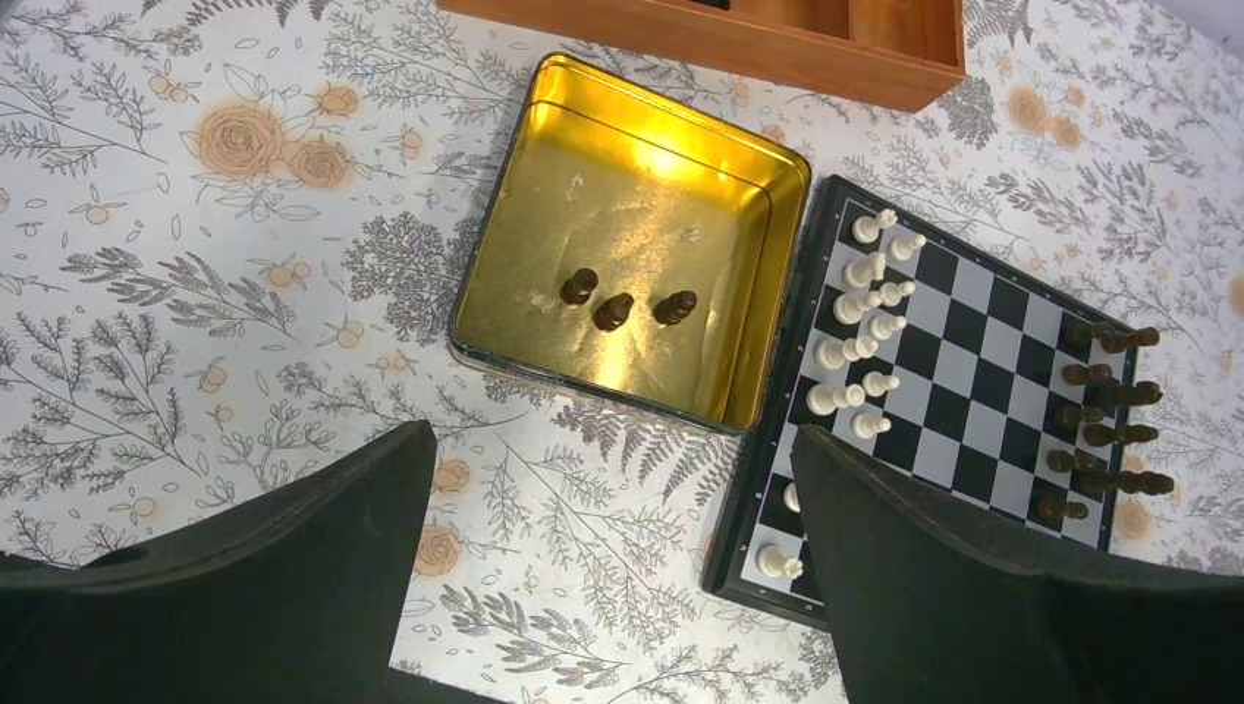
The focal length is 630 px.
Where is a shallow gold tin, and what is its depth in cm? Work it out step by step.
Position in the image: (650, 197)
Edges: (493, 201), (786, 283)
Size in pixels = sqrt((786 - 493)^2 + (283 - 201)^2) = 304 px
Physical size ≈ 17.6 cm
Depth = focal length * physical size / size in pixels = 630 * 17.6 / 304 = 36.5 cm
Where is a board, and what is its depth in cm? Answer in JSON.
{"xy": [977, 355], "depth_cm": 43.0}
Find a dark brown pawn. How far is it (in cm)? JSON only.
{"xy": [675, 307], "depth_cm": 35.6}
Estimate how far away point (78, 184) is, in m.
0.31
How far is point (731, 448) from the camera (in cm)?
38.9
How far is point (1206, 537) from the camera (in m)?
0.49
